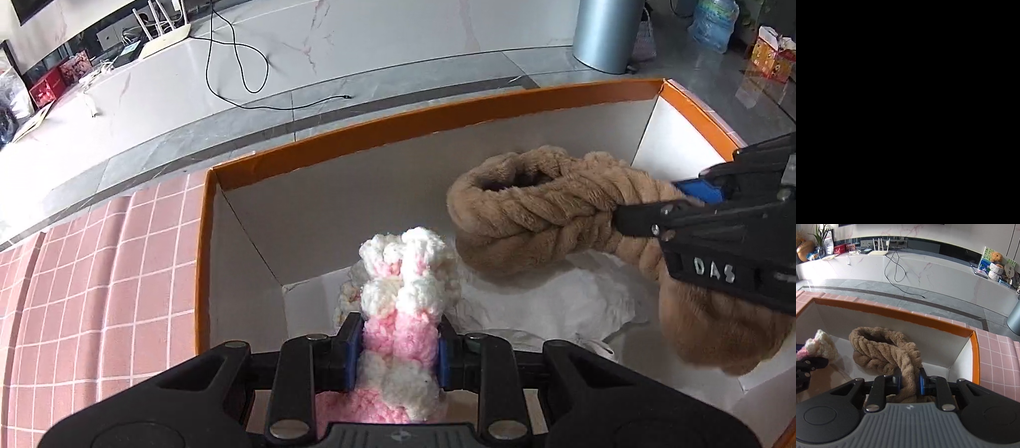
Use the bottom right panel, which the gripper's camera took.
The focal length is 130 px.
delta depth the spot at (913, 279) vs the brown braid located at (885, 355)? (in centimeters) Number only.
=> 104
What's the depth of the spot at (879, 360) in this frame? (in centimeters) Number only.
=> 15
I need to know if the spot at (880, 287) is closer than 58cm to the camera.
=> no
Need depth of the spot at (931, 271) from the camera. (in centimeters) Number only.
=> 108
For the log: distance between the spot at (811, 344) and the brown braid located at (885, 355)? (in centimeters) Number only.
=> 10
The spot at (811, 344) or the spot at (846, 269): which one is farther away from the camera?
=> spot at (846, 269)
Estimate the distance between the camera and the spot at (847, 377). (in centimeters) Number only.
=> 20
